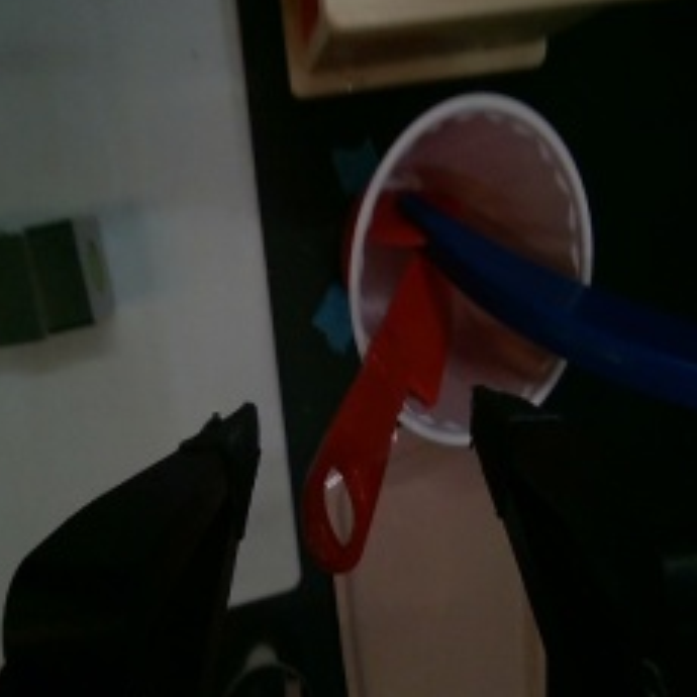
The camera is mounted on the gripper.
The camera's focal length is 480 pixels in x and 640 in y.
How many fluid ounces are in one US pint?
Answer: There are 16 US fluid ounces in one US pint.
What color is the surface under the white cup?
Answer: Black or very dark.
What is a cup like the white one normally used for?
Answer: A cup is normally used for holding drinks.
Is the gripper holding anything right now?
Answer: No, its jaws are open and don't appear to be gripping anything.
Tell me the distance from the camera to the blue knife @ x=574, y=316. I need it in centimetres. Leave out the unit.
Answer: 19.2
